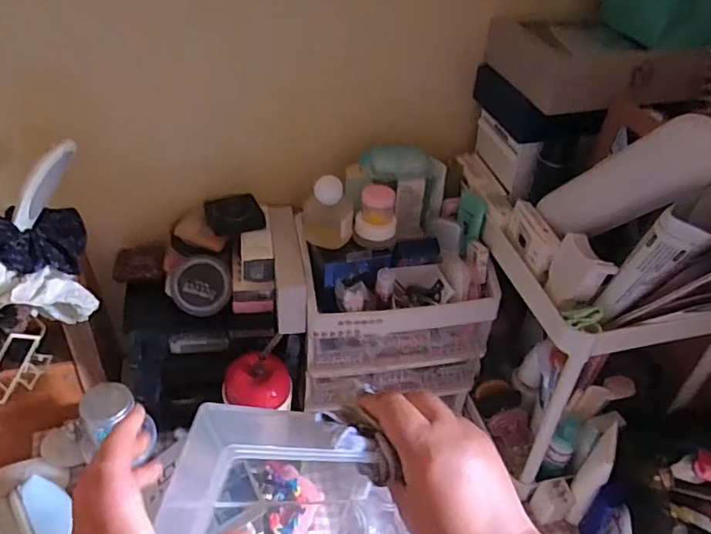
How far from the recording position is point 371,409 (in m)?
0.330

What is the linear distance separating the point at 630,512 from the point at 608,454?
0.062 meters

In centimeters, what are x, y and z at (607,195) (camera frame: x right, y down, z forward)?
(24.1, -6.8, 49.8)

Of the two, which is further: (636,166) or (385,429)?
(636,166)

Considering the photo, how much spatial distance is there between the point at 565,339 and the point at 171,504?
367 mm

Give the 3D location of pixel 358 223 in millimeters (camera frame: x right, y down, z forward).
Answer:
(3, -50, 593)

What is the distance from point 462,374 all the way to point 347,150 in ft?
1.108

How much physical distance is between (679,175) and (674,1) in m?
0.206

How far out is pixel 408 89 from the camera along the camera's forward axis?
0.670 metres

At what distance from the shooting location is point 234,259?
63.8cm

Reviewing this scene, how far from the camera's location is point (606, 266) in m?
0.477

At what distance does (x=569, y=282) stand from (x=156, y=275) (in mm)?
476

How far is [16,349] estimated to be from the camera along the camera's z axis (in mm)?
550

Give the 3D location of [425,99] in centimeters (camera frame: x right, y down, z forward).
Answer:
(9.0, -21.6, 67.0)

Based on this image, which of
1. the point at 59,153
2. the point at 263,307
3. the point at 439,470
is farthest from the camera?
the point at 263,307

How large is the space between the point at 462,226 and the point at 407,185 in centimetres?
8.5

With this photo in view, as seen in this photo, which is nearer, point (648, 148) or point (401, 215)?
point (648, 148)

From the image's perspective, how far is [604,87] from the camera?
1.807 ft

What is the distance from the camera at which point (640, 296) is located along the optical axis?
0.459 m

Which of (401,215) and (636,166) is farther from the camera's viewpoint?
(401,215)

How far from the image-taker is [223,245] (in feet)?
2.089

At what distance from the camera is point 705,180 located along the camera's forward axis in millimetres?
419

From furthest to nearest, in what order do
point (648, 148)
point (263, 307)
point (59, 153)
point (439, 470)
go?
point (263, 307)
point (59, 153)
point (648, 148)
point (439, 470)
